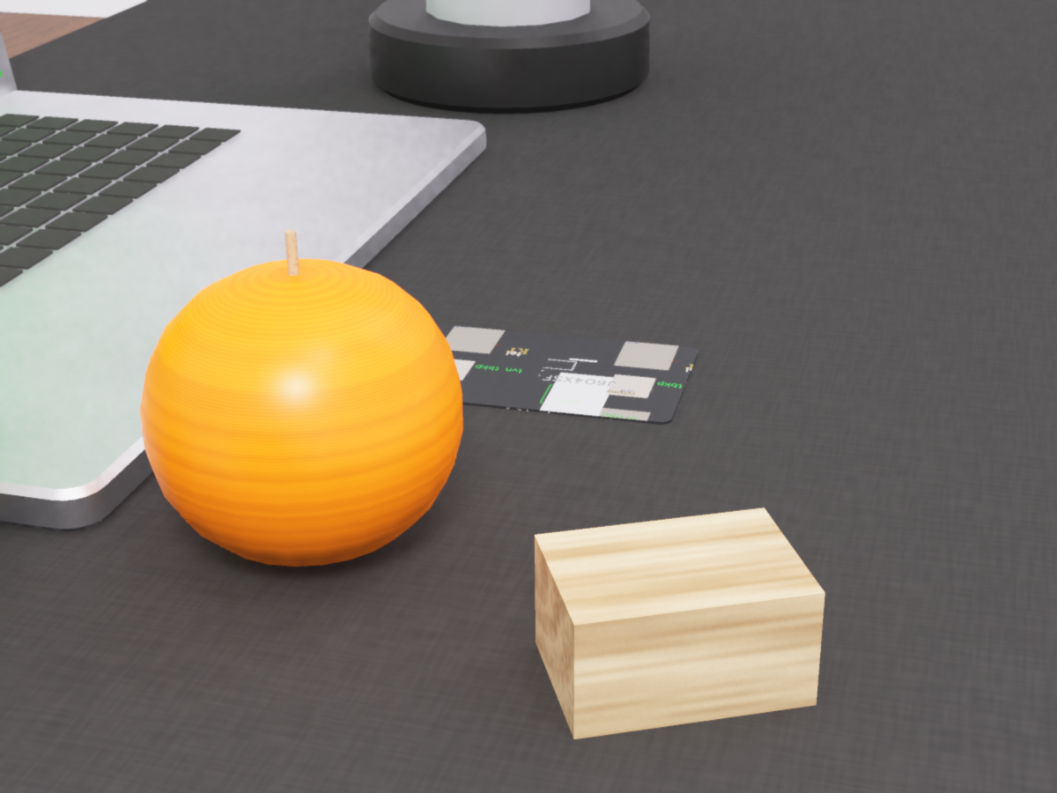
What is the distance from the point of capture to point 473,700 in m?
0.339

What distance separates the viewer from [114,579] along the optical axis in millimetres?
384

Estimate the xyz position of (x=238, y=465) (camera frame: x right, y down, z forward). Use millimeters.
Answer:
(-62, 15, 351)

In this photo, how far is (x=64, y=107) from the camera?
723 mm

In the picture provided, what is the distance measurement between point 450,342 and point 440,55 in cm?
27.3

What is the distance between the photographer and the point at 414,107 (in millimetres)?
764

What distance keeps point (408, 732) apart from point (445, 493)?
0.330 feet

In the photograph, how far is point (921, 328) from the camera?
1.695ft

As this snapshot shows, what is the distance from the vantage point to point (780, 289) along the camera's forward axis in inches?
21.59

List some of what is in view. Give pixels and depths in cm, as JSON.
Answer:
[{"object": "card", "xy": [570, 374], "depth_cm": 48.6}]

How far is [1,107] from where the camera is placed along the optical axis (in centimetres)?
72.4

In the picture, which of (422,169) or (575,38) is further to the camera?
(575,38)

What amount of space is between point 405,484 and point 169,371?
58 mm

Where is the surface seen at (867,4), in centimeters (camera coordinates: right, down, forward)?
(19.9, -23.1, 96.0)

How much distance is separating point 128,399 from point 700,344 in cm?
17.5

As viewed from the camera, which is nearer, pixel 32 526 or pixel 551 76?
pixel 32 526

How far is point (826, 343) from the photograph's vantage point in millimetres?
507
